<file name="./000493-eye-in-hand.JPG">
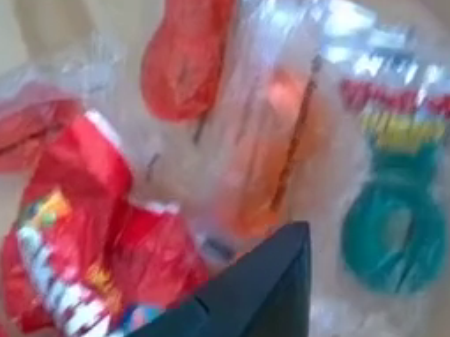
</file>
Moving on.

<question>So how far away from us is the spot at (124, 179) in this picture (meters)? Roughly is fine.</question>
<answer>0.17 meters</answer>
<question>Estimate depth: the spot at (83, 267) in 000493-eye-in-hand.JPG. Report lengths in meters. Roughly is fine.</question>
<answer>0.16 meters</answer>
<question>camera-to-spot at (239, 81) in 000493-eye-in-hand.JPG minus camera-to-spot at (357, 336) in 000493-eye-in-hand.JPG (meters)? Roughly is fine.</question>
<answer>0.02 meters</answer>
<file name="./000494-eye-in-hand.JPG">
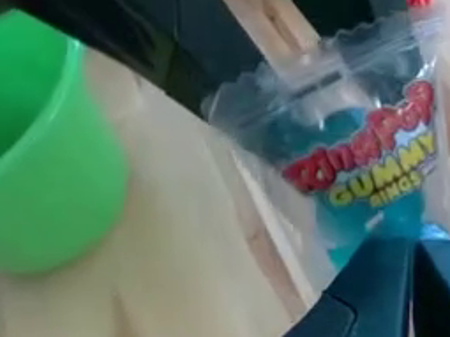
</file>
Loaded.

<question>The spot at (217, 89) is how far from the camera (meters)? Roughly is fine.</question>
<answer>0.10 meters</answer>
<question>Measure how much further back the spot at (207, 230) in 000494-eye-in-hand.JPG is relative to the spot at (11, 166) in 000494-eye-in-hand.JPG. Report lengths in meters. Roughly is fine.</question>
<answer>0.10 meters</answer>
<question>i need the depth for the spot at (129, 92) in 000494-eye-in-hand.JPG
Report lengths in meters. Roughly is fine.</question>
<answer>0.49 meters</answer>
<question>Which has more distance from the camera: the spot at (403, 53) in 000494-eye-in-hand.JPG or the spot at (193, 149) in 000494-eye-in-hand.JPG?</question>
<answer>the spot at (193, 149) in 000494-eye-in-hand.JPG</answer>
